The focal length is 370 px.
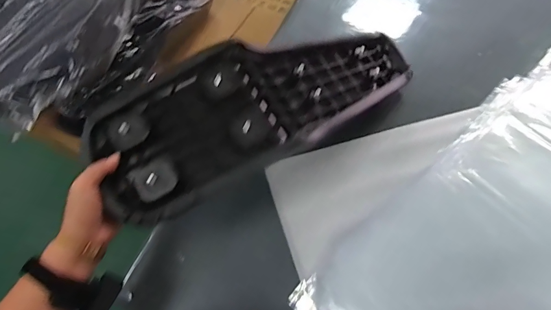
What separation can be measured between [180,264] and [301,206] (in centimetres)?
23.1

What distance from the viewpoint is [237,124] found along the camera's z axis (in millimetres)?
512

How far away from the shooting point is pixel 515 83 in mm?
751

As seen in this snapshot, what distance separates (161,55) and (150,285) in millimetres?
682

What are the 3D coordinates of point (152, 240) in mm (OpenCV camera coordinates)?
(-214, 148, 642)

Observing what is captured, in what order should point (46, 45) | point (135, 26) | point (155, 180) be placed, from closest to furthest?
1. point (155, 180)
2. point (46, 45)
3. point (135, 26)

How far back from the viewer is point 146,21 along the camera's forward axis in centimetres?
100.3

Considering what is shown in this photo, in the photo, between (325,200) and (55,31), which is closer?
(325,200)

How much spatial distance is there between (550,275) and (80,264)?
69.8cm

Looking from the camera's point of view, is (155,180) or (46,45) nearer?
(155,180)

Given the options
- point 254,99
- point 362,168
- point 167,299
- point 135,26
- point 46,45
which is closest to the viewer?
point 254,99

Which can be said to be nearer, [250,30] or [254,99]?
[254,99]

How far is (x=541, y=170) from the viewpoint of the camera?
2.143 feet

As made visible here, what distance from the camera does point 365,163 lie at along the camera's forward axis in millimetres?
684

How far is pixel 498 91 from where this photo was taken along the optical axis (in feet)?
2.432

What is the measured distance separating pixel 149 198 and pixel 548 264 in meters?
0.631

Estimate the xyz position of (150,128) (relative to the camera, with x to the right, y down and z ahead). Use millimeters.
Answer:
(-172, -37, 508)

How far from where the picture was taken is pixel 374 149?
69.5 cm

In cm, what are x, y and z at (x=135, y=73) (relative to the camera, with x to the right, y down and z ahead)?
(-38.7, -22.4, 101.8)

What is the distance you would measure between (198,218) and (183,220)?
25 millimetres

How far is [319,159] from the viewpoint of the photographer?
69.1 cm

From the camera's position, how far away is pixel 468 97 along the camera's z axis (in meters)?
0.731

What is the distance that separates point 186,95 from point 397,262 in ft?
1.421
